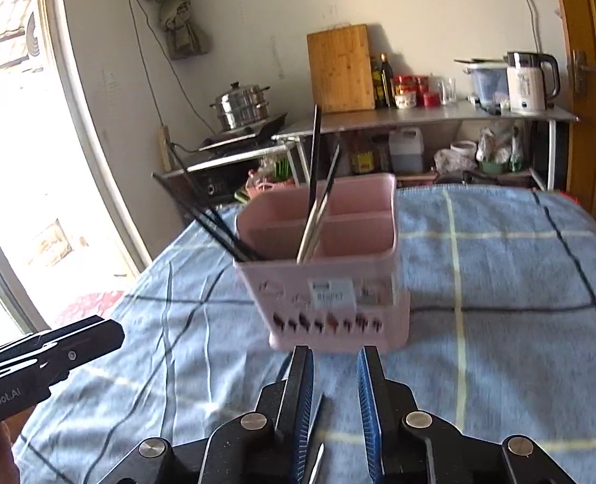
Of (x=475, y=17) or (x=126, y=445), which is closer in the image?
(x=126, y=445)

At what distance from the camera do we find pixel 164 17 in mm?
1435

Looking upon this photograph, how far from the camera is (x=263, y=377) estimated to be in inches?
12.32

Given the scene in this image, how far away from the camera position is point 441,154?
4.740ft

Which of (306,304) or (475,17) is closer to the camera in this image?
(306,304)

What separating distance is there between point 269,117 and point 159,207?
71.5 centimetres

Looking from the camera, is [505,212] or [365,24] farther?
[365,24]

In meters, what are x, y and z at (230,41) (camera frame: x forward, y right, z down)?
(1.614, -0.404, -1.134)

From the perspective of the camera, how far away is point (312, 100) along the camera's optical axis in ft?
5.457

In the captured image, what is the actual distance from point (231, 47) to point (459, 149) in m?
1.337

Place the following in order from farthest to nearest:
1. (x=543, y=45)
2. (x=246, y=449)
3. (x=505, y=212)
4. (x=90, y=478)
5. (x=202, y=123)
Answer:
(x=202, y=123), (x=543, y=45), (x=505, y=212), (x=90, y=478), (x=246, y=449)

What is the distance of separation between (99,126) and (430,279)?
4.923 feet

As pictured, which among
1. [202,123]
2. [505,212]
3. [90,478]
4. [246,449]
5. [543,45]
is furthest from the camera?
[202,123]

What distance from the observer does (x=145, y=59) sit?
1407 mm

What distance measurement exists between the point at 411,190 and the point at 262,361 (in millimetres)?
419

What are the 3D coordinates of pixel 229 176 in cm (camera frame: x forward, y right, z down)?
(164.8, -35.2, -33.6)

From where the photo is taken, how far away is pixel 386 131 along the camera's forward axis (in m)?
1.523

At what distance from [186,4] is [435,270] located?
1.967 metres

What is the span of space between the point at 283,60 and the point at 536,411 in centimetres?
181.1

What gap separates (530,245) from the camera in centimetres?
36.7

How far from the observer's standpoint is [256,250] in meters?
0.333

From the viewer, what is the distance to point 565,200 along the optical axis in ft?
1.400

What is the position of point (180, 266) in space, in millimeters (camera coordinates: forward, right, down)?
(580, -214, 41)
